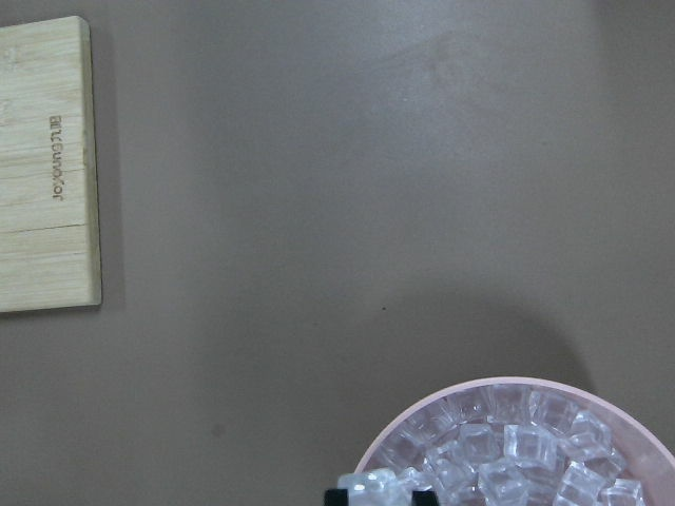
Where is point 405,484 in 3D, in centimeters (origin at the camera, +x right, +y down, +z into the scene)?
(4.1, 14.4, 30.2)

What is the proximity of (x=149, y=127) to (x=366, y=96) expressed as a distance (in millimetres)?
182

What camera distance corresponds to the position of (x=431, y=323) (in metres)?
0.37

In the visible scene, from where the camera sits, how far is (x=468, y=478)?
0.990 ft

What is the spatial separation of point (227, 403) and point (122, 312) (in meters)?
0.11

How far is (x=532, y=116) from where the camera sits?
37.1cm

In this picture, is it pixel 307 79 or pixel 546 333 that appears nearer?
pixel 546 333

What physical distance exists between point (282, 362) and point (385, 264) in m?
0.11

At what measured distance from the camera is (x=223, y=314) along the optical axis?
388 mm

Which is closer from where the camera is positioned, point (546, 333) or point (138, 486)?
point (546, 333)

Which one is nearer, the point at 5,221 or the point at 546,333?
the point at 546,333

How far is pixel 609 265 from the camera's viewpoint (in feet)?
1.17

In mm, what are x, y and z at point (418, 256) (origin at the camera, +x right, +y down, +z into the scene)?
(61, 4, 374)

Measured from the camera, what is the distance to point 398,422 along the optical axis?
0.29 m

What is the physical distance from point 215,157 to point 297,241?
98mm

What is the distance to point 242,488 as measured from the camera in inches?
14.88

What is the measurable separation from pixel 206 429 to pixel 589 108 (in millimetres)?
384

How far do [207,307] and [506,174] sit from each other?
25.5 centimetres

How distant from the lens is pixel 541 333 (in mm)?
360

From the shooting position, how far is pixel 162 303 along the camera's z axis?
0.40m

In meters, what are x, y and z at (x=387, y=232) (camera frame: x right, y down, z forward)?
(0.038, -0.015, 0.378)
